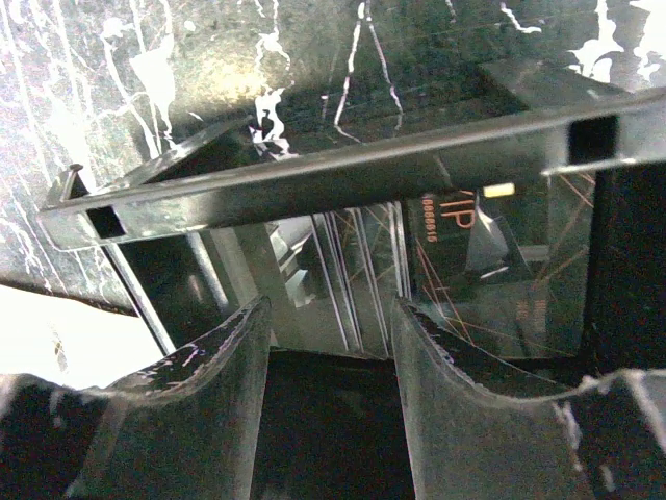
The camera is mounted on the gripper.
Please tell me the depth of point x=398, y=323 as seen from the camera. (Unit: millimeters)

134 mm

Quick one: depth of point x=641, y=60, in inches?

4.7 in

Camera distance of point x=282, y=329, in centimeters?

18.5 cm

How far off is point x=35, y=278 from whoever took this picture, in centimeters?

20.6 cm

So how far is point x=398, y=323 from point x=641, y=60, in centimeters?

10.7 cm

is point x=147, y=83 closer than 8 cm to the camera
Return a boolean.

False

